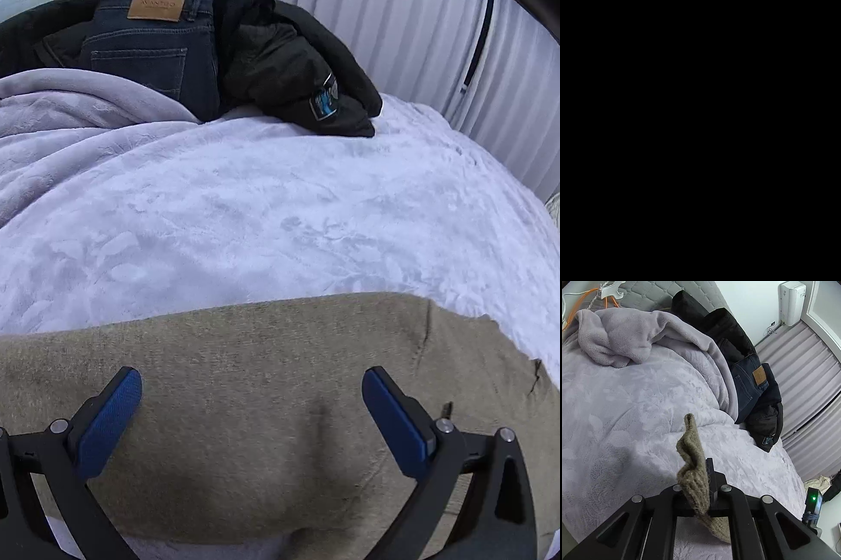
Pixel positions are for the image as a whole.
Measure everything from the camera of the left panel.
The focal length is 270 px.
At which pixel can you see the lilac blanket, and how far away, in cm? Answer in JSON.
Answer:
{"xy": [240, 215], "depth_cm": 23.1}

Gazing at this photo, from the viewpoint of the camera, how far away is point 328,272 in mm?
214

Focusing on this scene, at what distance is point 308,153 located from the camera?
0.352 meters

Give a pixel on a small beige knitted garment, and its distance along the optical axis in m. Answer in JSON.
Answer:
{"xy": [240, 405], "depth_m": 0.128}

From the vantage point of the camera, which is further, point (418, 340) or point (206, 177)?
point (206, 177)

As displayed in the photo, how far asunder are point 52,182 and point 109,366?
0.819 feet

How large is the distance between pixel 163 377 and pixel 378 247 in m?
0.217

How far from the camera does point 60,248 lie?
6.52 inches

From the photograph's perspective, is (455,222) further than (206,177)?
Yes

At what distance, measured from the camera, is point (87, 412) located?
6.4 cm

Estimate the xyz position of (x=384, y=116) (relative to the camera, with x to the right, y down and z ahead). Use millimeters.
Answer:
(326, -493, 644)

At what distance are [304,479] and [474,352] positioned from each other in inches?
7.31

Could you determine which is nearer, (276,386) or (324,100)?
(276,386)

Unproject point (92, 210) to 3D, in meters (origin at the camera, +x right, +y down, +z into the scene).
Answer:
(-0.173, -0.069, 0.197)

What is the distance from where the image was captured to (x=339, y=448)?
12.4 cm

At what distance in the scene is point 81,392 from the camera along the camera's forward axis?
0.355 ft

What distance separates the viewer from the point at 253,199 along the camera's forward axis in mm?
251

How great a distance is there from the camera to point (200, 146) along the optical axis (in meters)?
0.306

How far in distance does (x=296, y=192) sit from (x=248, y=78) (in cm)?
23.4
